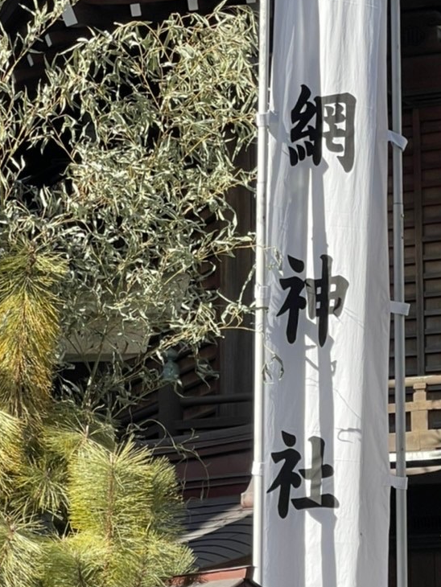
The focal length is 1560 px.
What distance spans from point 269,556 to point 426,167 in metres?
4.06

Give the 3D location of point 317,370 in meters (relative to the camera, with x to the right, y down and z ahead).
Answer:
(0.46, 0.37, 7.47)

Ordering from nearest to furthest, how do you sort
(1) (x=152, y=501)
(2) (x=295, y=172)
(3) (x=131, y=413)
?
1. (1) (x=152, y=501)
2. (2) (x=295, y=172)
3. (3) (x=131, y=413)

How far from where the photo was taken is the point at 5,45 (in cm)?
738

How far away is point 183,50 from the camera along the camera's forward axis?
7832mm

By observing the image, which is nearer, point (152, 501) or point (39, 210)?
point (152, 501)

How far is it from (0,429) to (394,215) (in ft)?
8.16

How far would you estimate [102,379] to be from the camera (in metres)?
7.61

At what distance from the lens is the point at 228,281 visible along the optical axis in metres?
10.4

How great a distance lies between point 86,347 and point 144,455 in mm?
1304

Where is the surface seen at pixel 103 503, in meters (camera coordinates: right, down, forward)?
(-0.47, 0.84, 6.25)

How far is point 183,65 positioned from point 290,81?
21.8 inches

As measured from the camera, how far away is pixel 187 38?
9525 millimetres

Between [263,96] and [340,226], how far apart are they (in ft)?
2.42

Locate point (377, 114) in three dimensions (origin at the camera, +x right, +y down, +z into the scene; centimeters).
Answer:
(79, -91, 794)

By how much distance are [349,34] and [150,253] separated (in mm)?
1551

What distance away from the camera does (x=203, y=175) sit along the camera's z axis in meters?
7.62

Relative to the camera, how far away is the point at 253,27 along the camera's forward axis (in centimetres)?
872

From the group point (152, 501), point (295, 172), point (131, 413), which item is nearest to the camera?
point (152, 501)

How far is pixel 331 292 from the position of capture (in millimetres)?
7581

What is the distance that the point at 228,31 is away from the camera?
8276mm

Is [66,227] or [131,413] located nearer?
[66,227]

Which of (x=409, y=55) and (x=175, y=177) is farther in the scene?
(x=409, y=55)
